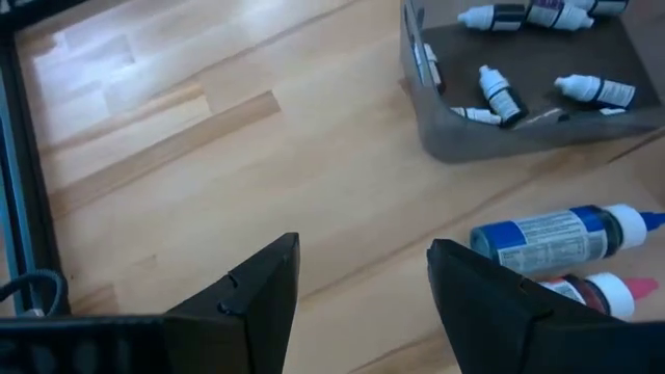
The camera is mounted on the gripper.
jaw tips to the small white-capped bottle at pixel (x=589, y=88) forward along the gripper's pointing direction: 147 mm
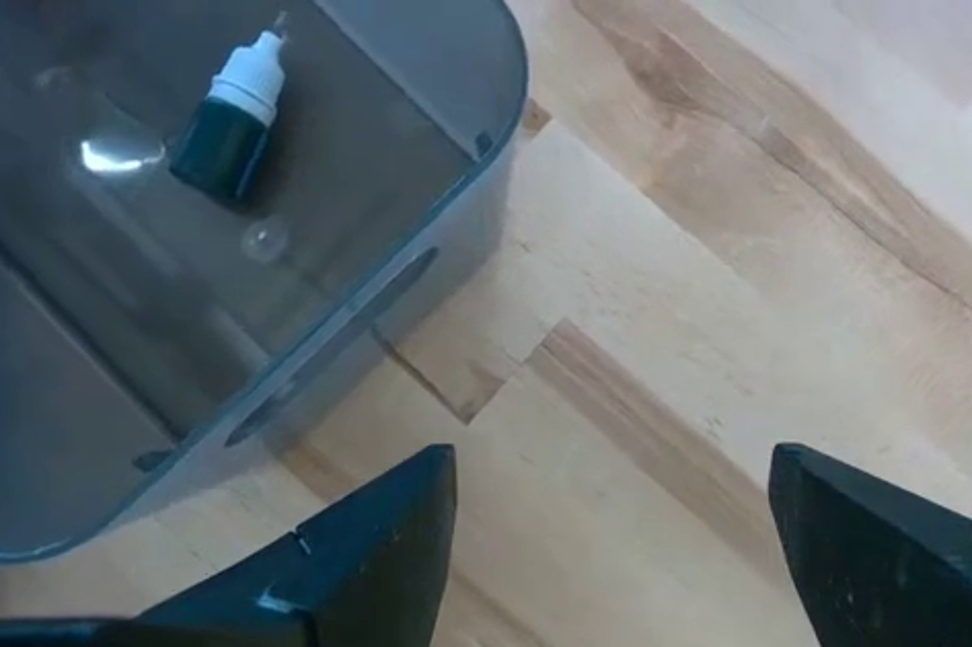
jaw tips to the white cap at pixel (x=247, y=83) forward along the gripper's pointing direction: 107 mm
